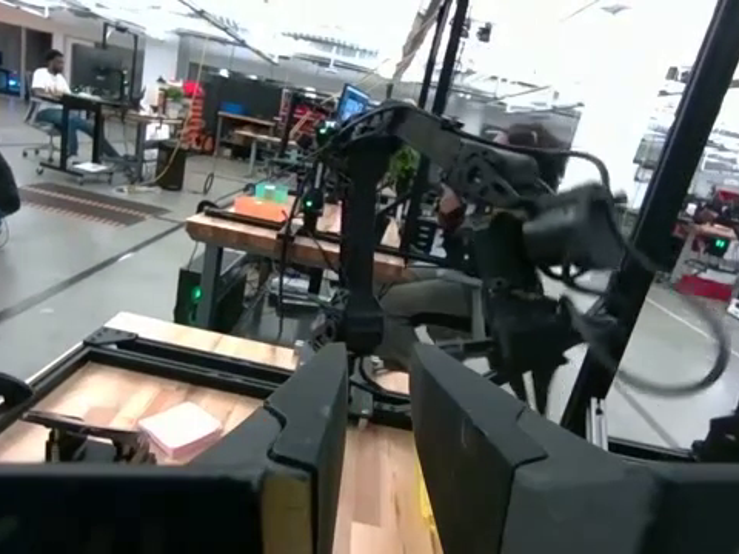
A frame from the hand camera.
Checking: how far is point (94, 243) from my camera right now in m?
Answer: Roughly 3.79 m.
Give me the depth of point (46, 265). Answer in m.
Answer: Roughly 3.19 m.
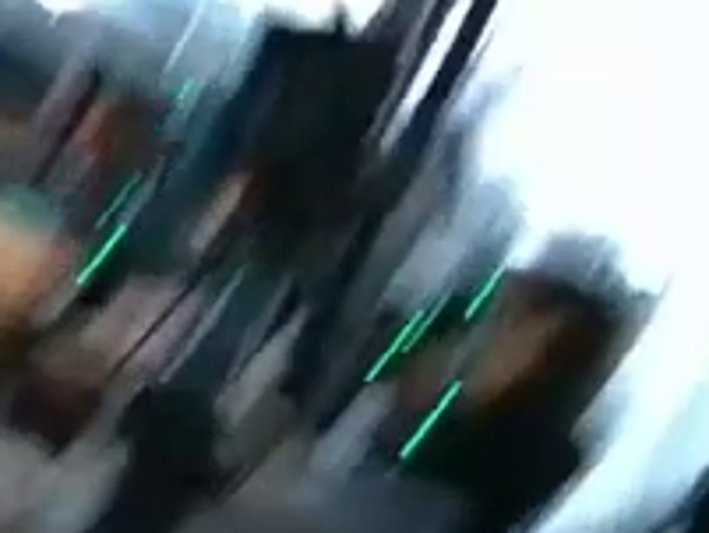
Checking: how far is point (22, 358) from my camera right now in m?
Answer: Roughly 1.79 m.
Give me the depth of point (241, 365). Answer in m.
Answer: Roughly 0.74 m.
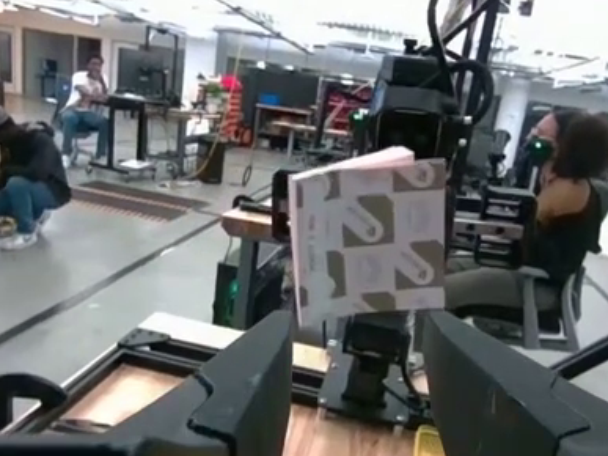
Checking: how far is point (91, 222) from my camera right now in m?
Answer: Roughly 4.41 m.
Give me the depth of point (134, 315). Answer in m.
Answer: Roughly 2.87 m.
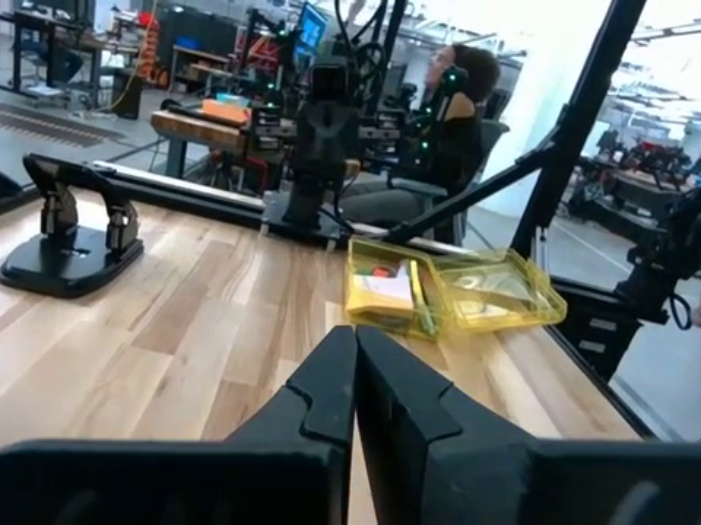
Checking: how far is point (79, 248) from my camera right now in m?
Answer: Roughly 0.50 m.
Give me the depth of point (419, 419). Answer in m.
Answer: Roughly 0.06 m.
